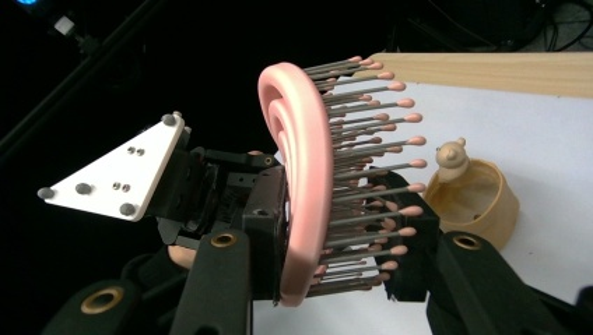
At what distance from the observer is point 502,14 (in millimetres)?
1208

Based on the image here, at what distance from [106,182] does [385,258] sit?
16.6 centimetres

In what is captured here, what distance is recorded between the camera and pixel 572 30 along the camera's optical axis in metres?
1.188

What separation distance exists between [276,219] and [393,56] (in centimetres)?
64.0

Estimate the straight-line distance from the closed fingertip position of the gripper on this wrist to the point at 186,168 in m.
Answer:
0.126

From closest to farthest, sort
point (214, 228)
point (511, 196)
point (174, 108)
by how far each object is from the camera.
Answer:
point (214, 228), point (511, 196), point (174, 108)

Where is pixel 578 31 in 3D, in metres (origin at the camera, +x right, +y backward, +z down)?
(1.096, -1.172, -0.532)

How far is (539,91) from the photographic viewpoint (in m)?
0.398

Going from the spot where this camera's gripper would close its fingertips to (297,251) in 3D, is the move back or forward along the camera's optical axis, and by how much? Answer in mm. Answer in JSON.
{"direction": "back", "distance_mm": 40}

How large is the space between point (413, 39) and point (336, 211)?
5.128 ft

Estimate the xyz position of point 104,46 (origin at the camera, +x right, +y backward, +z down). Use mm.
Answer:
(-576, -908, -368)

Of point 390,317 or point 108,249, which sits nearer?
point 390,317

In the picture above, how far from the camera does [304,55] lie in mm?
1262

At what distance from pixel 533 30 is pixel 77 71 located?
1.669m

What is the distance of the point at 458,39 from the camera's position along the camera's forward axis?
4.525 ft

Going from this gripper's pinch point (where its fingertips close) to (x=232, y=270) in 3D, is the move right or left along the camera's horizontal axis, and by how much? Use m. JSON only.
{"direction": "left", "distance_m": 0.022}

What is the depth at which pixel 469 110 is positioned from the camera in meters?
0.420

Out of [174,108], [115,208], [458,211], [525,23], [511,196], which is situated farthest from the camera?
[525,23]

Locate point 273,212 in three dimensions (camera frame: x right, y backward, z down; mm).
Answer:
(-6, -77, 11)

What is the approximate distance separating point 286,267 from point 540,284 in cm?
30.7

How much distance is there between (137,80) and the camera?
38.76 inches

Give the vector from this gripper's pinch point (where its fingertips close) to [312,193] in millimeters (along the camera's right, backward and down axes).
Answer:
(-5, 42, -3)

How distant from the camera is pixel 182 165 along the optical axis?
203mm

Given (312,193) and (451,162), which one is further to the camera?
(451,162)

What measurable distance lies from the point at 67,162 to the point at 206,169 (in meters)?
0.990

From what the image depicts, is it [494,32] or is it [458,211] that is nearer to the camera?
[458,211]

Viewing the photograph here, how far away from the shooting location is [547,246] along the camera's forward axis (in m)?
0.283
